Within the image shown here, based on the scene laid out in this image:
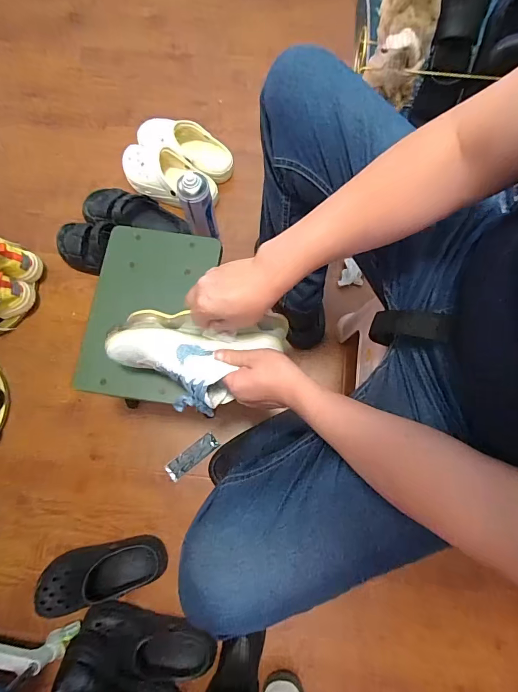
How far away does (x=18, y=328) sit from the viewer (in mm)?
880

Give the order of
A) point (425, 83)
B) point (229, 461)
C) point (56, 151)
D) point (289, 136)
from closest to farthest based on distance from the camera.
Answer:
point (289, 136) → point (229, 461) → point (425, 83) → point (56, 151)

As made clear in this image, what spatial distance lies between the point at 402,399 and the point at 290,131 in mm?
381

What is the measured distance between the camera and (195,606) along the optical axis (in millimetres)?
345

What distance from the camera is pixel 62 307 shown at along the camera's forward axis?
0.90 metres

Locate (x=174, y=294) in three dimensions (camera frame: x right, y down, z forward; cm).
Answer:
(-14.9, -9.1, 65.0)

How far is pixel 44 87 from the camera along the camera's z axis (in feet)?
3.54

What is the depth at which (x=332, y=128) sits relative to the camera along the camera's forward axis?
1.580 ft

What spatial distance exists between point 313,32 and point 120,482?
4.587ft

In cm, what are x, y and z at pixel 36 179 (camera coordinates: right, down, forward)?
(-60.8, -45.3, 101.1)

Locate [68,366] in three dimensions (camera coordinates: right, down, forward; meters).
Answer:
(-0.442, 0.048, 0.861)

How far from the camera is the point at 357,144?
1.592 feet

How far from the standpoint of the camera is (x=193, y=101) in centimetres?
105.0

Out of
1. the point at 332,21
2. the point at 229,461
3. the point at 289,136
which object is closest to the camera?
the point at 289,136

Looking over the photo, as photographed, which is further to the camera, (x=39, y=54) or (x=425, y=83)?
(x=39, y=54)

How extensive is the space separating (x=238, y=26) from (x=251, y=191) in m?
0.56

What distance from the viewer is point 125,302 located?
0.65 metres

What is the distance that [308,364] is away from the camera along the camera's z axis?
87.4cm

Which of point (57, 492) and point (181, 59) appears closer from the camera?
point (57, 492)

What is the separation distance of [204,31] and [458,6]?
0.70 meters

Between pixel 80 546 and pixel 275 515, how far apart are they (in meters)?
0.62

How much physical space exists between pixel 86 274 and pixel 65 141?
0.43m

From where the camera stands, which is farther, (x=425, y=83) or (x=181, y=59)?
(x=181, y=59)
